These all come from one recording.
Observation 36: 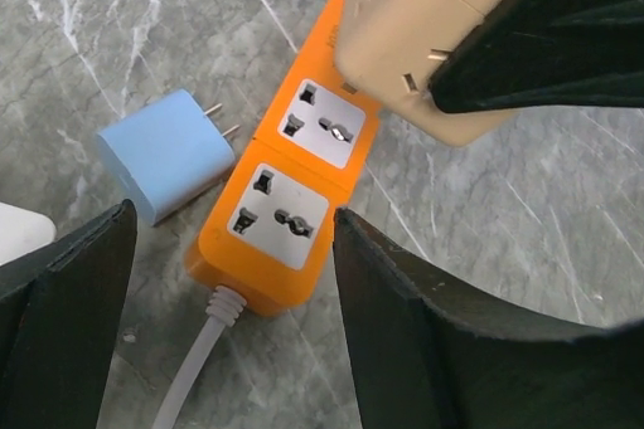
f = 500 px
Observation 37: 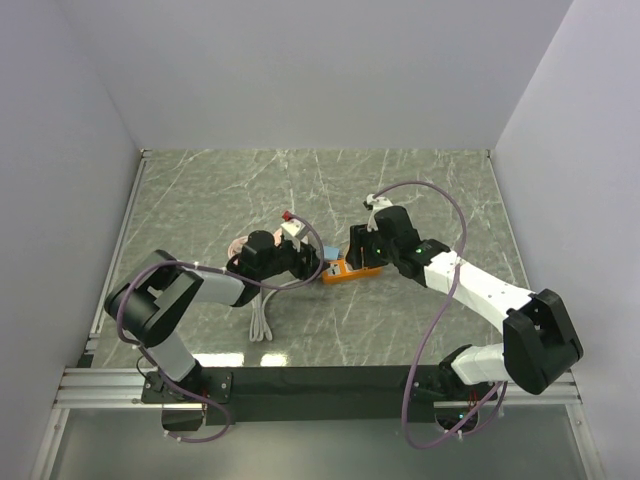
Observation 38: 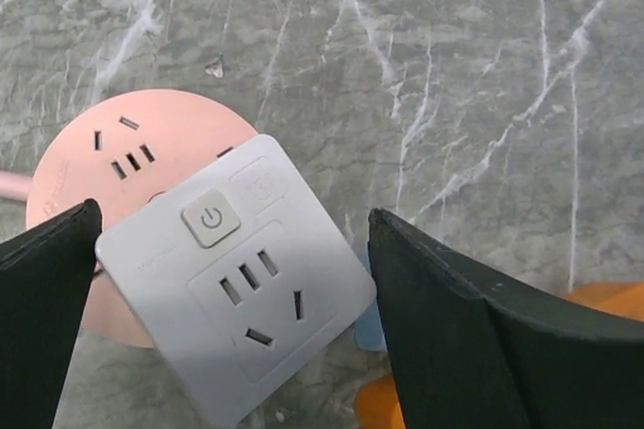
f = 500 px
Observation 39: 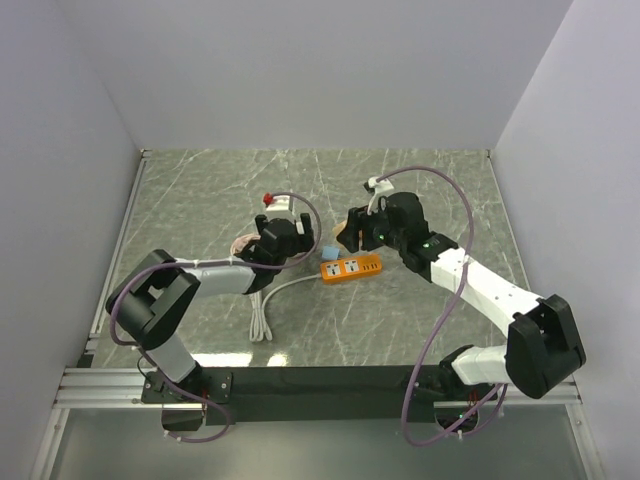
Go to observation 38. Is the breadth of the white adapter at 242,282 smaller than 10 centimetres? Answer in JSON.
{"value": true}
